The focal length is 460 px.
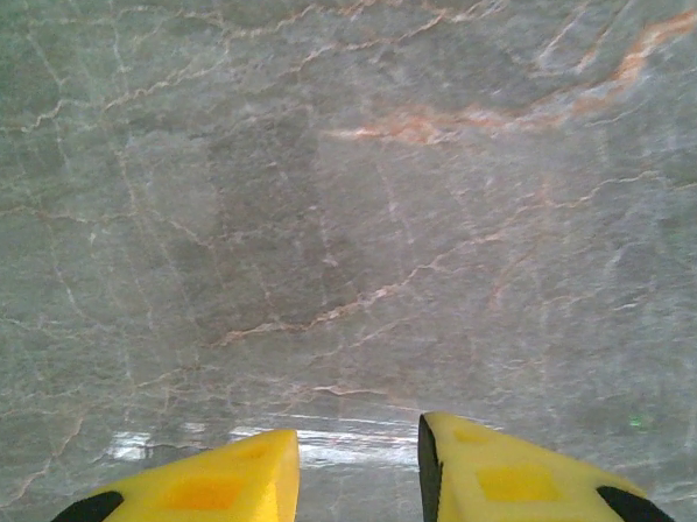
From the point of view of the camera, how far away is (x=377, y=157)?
0.441ft

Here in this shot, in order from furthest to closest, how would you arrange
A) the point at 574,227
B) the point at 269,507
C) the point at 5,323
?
the point at 574,227 → the point at 5,323 → the point at 269,507

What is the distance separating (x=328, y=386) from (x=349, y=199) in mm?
59

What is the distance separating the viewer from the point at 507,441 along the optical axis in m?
0.08

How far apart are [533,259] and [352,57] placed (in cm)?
8.5

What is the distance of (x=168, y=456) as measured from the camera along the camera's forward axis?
0.14 meters

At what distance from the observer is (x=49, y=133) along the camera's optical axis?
118 millimetres

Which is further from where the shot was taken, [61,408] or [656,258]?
[656,258]

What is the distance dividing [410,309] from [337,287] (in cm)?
2.5

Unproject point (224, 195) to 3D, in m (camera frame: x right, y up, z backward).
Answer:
(-0.035, 0.018, -0.129)

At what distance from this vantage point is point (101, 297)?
128 millimetres

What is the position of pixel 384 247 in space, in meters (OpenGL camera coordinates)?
(0.011, 0.004, -0.140)

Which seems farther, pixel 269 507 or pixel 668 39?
pixel 668 39

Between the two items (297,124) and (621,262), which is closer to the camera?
(297,124)

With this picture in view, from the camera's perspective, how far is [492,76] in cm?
13.6

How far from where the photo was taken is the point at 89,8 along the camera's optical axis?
11.4cm

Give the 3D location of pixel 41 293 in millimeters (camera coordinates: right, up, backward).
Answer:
(-84, -9, -125)

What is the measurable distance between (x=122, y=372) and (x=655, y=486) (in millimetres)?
204

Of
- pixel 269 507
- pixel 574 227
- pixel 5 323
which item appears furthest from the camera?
pixel 574 227

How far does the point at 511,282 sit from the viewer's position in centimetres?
15.0

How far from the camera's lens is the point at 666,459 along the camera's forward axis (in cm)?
17.9

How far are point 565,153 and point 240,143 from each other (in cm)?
10.1
